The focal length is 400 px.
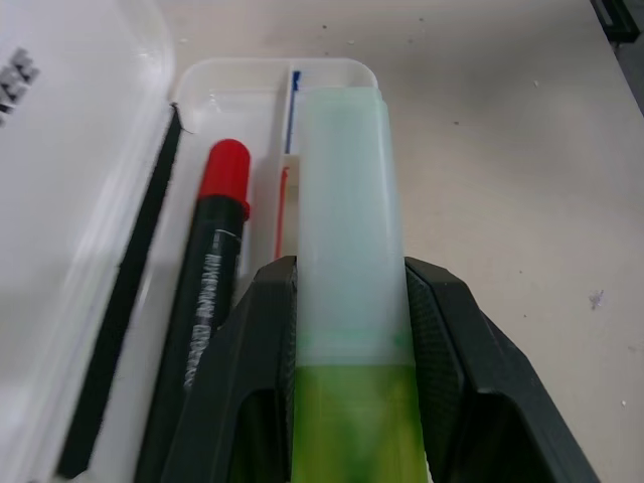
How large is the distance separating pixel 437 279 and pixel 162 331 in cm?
9.8

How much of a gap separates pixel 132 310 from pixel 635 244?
7.25 inches

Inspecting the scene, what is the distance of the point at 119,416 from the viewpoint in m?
0.118

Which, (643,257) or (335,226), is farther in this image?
(643,257)

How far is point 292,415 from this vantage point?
72 mm

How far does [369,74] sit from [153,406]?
15.9 cm

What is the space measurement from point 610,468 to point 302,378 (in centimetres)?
9.6

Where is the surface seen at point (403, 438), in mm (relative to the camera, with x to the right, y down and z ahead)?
(15, 36, 73)

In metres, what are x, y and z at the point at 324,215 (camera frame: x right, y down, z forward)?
(0.001, -0.006, 0.094)

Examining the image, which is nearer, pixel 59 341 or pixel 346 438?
pixel 346 438

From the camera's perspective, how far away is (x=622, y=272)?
0.141 meters

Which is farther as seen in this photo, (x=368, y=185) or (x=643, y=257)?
(x=643, y=257)

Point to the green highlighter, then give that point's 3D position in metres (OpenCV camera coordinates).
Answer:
(347,303), at (0.005, 0.013, 0.083)

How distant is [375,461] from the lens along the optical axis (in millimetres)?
72

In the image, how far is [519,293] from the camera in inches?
5.43

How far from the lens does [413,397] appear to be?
0.248 feet

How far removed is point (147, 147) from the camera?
0.144 metres

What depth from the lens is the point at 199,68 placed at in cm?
18.4
